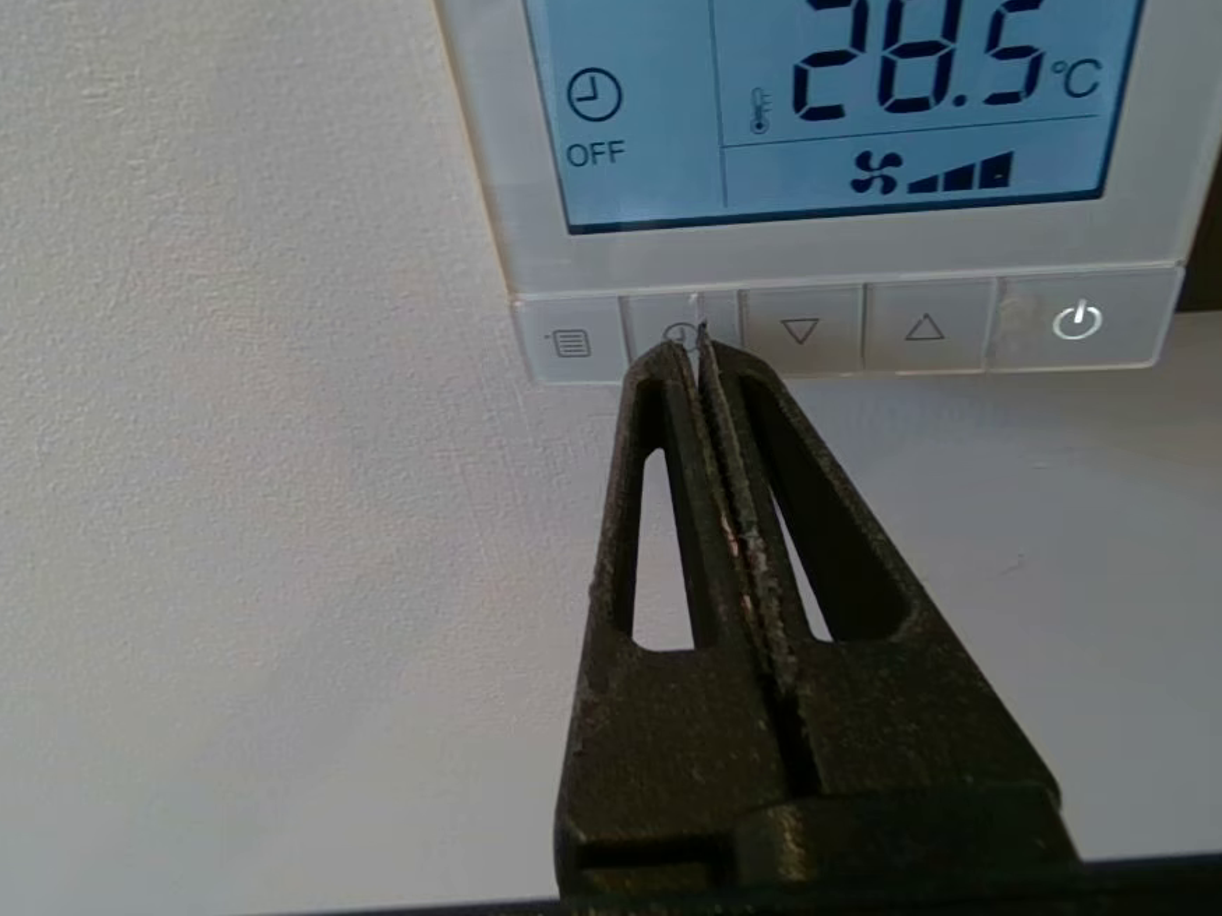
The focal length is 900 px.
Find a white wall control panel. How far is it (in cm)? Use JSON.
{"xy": [488, 119], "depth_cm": 11.0}
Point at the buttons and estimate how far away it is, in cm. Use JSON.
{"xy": [921, 328], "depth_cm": 12.1}
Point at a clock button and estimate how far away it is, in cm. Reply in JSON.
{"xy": [676, 324], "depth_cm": 12.5}
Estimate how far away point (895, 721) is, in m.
0.071
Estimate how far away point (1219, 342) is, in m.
0.129
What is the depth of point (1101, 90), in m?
0.099
